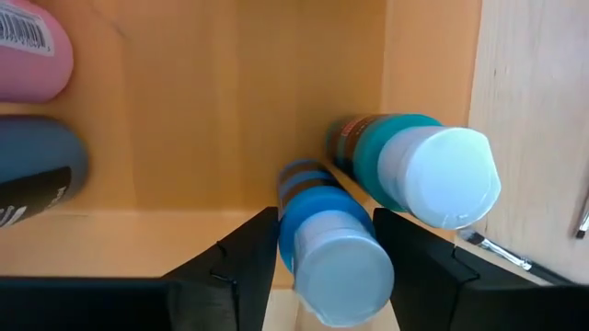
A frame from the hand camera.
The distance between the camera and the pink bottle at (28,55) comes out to 122 mm.
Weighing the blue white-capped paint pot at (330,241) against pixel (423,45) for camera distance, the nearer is the blue white-capped paint pot at (330,241).
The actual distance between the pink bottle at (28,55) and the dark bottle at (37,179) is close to 51 mm.
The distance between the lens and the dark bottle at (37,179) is 123 mm.
